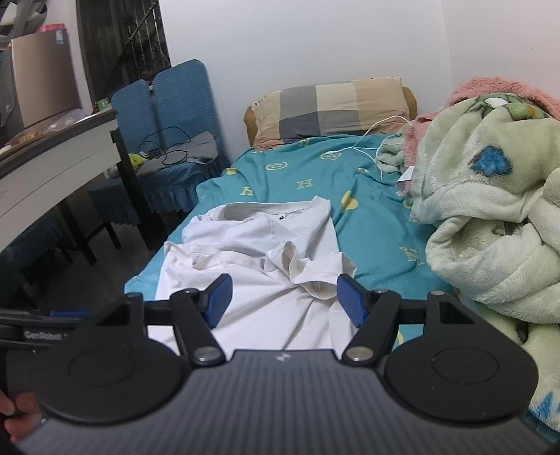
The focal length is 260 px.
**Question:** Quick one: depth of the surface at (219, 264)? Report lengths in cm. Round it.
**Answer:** 39 centimetres

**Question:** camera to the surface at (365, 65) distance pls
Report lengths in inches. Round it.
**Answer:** 44 inches

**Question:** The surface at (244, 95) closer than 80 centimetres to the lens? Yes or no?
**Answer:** no

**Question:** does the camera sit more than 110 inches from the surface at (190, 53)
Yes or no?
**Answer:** no

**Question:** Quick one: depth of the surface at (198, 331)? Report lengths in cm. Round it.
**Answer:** 7 centimetres

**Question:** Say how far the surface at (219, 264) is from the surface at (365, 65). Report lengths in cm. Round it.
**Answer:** 122 centimetres

